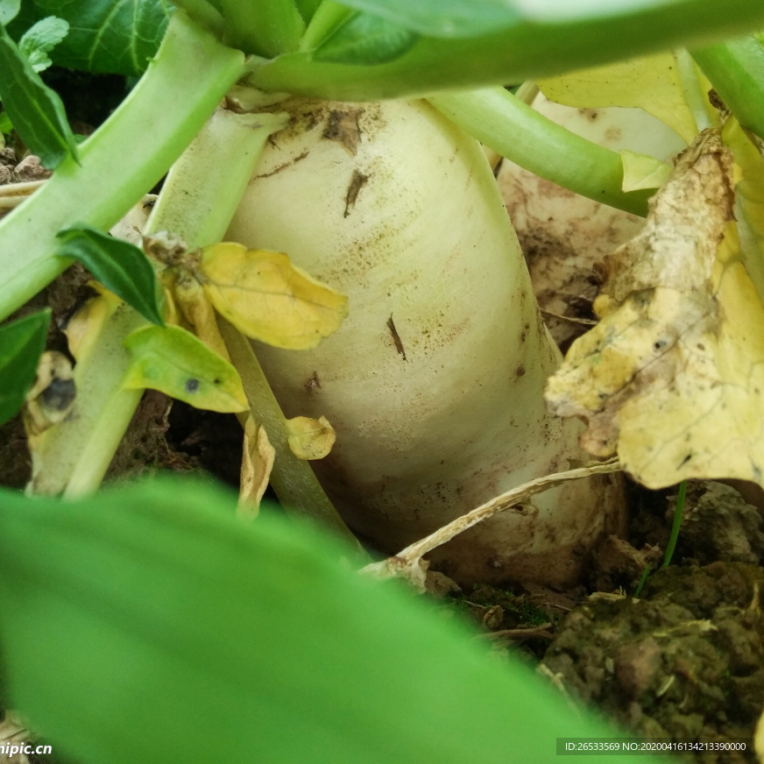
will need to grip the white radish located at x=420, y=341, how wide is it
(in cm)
A gripper closing on the white radish located at x=420, y=341 needs an opening of about 7.3 cm.

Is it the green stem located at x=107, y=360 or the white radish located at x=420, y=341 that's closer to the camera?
Comparing how far the green stem located at x=107, y=360 and the white radish located at x=420, y=341 are from the camera, the nearer is the green stem.

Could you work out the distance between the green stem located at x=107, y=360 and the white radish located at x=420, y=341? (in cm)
The white radish located at x=420, y=341 lies at a distance from the green stem located at x=107, y=360 of about 9.4 cm.

